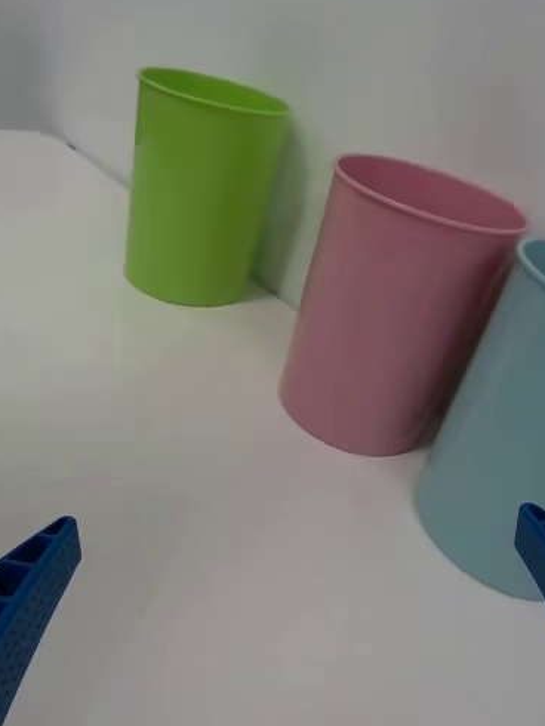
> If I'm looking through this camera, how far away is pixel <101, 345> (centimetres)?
56.2
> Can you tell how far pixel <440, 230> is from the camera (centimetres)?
39.7
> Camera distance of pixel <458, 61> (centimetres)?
50.4
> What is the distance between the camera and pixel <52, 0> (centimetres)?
95.6
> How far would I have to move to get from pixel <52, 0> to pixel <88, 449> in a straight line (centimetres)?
86.3
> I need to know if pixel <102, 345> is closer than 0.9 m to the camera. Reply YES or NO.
YES
